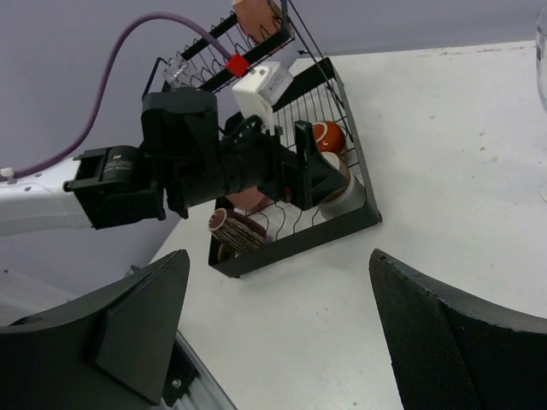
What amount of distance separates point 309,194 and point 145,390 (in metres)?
0.29

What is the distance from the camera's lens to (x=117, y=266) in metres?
0.81

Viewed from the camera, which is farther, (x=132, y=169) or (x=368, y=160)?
(x=368, y=160)

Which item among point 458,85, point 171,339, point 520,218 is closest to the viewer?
point 171,339

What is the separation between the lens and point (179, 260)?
0.14 meters

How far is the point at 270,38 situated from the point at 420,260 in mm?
360

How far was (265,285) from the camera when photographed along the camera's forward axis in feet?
1.83

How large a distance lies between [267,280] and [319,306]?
4.45 inches

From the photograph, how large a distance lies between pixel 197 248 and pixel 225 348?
0.821 ft

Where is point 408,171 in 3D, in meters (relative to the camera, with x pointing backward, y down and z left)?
(-0.511, -0.059, -0.196)

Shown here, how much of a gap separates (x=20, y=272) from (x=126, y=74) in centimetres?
46.3

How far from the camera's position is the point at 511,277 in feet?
1.19

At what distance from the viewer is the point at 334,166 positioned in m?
0.45

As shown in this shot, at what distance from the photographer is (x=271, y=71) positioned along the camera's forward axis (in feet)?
1.11

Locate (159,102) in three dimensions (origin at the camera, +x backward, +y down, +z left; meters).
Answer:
(-0.283, -0.092, 0.102)

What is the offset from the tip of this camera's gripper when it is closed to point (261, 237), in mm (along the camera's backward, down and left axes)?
(-416, 27, 29)

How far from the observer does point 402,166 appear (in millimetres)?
522

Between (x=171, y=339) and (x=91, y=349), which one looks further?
(x=171, y=339)

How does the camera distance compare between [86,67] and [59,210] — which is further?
[86,67]

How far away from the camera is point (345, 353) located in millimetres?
425

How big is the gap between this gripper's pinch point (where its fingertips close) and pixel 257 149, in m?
0.21

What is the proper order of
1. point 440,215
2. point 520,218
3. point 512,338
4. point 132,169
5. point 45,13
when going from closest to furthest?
1. point 512,338
2. point 132,169
3. point 520,218
4. point 440,215
5. point 45,13

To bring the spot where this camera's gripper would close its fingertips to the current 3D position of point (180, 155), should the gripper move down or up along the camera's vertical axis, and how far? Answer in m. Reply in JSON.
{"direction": "up", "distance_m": 0.067}

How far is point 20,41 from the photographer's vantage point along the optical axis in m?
0.58

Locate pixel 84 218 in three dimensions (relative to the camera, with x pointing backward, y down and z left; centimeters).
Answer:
(-31.2, 0.7, 18.3)

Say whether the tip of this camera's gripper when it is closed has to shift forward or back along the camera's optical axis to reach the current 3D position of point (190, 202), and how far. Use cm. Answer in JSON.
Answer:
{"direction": "forward", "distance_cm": 18.3}

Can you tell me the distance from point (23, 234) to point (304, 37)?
0.82 meters
